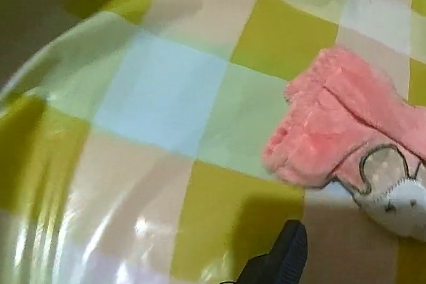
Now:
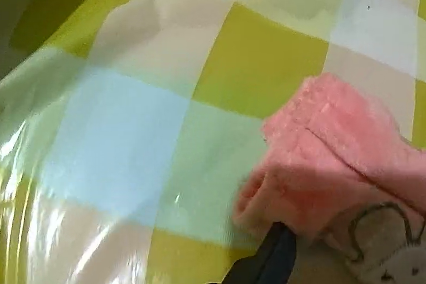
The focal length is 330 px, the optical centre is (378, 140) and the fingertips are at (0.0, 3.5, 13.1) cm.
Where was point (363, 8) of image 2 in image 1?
[366, 1]
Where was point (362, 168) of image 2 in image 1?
[368, 117]
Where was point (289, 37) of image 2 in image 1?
[307, 19]
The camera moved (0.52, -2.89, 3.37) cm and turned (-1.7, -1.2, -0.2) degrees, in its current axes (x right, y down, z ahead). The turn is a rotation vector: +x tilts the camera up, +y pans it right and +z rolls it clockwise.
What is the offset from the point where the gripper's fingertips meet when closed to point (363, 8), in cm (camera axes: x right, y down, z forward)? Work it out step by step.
Same point in image 1: (366, 1)
Lens distortion: too large to triangulate
Depth: about 19.2 cm
Right of the camera: about -0.9 cm
Down from the camera: about -8.1 cm
Offset = (right, down, depth) - fingertips = (-0.9, -8.1, 19.2) - (0.0, 3.5, 13.1) = (-0.9, -11.6, 6.1) cm
Is that point where the fingertips would close? no
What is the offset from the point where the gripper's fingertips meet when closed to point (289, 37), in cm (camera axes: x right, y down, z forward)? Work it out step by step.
Same point in image 1: (307, 19)
Lens distortion: too large to triangulate
Depth: about 15.9 cm
Right of the camera: about -4.6 cm
Down from the camera: about -5.3 cm
Offset = (right, down, depth) - fingertips = (-4.6, -5.3, 15.9) - (0.0, 3.5, 13.1) = (-4.6, -8.8, 2.8) cm
Is that point where the fingertips would close? no
